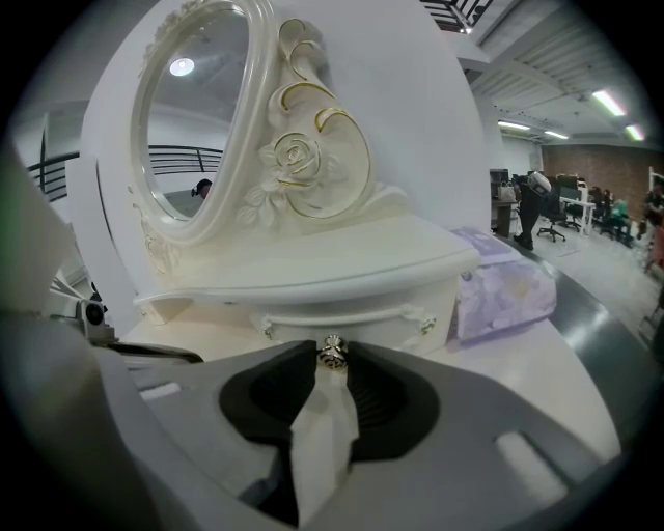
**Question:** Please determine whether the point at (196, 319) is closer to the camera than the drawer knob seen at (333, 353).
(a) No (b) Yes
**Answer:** a

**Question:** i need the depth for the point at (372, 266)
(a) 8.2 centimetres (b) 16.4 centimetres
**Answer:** a

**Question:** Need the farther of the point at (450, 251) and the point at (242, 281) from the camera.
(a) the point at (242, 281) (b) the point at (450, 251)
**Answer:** a

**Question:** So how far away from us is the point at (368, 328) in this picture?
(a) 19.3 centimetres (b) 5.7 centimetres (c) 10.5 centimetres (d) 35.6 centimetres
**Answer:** c

